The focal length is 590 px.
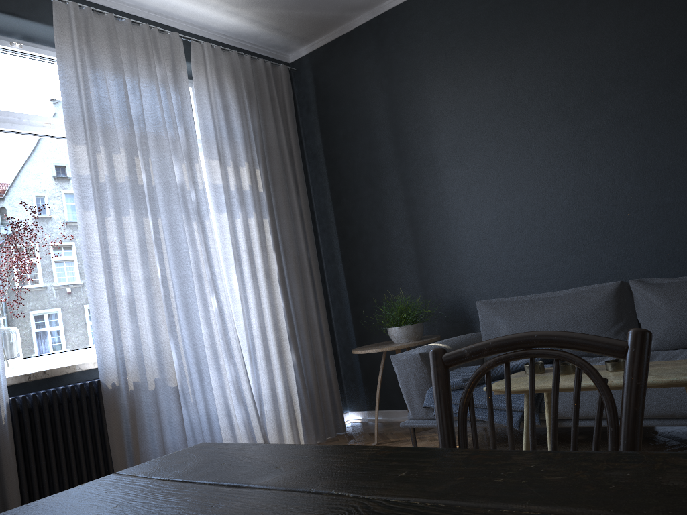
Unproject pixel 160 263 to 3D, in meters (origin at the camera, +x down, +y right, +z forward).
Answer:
(-0.02, -1.03, 3.36)

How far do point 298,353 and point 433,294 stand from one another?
1.03 metres

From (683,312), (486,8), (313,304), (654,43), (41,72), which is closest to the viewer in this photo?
(683,312)

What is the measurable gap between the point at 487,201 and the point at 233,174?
1687 millimetres

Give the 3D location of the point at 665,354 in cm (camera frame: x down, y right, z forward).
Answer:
(42, 155, 285)

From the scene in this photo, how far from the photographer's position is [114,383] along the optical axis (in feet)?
10.1

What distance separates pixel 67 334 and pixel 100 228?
0.67 metres

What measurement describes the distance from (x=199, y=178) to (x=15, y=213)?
1031 mm

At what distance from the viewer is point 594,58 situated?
343 cm

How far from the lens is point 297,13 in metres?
4.22

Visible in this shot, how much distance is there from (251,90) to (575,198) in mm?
2295

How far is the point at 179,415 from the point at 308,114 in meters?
2.63

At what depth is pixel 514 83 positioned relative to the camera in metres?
3.73

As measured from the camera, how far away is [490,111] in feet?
12.6

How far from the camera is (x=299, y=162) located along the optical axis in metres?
4.44

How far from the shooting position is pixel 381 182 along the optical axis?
173 inches

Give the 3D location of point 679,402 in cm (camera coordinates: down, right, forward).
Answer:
(54, 135, 238)

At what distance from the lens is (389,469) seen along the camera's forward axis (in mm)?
622

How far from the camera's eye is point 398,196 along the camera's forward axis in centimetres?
431

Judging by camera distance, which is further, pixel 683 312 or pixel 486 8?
pixel 486 8

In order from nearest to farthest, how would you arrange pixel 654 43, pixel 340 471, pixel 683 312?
pixel 340 471
pixel 683 312
pixel 654 43

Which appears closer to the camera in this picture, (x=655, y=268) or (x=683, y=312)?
(x=683, y=312)
